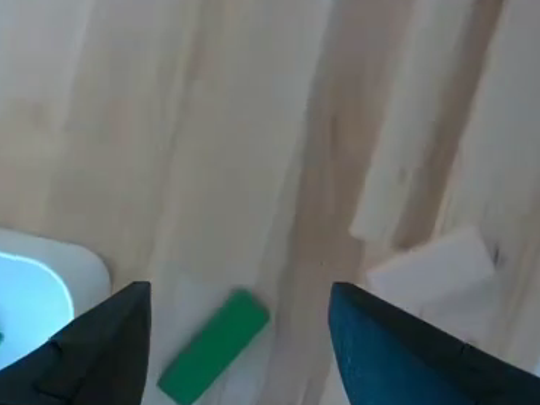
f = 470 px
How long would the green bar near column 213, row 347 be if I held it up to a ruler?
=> 7.9 cm.
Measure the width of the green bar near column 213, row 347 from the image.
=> 2.7 cm.
